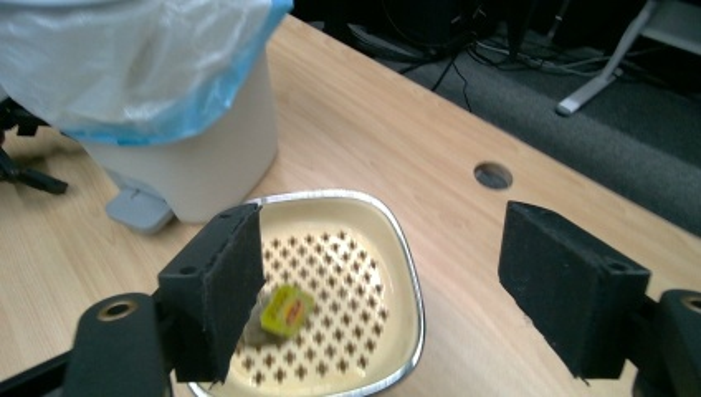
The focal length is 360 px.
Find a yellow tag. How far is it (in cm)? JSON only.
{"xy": [285, 313], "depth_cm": 21.9}
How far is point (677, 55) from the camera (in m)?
1.665
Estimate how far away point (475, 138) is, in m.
0.503
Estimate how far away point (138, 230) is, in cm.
37.1
